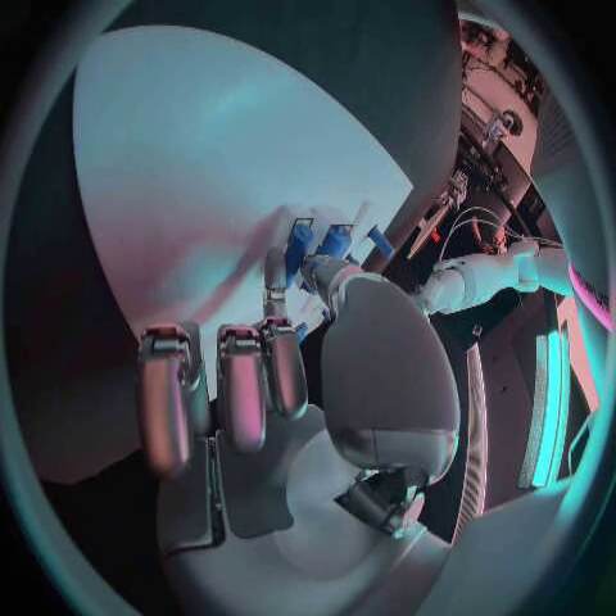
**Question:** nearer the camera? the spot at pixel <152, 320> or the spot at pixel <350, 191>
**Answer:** Looks like the spot at pixel <152, 320>.

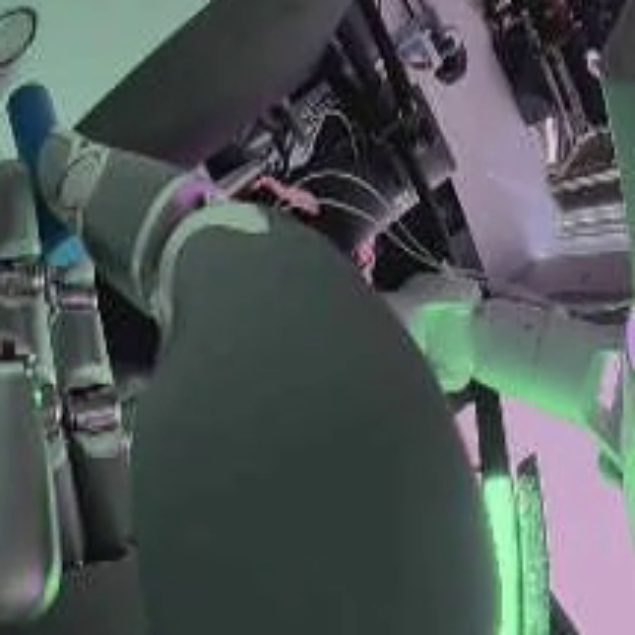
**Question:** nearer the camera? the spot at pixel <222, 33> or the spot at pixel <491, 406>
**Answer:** Looks like the spot at pixel <222, 33>.

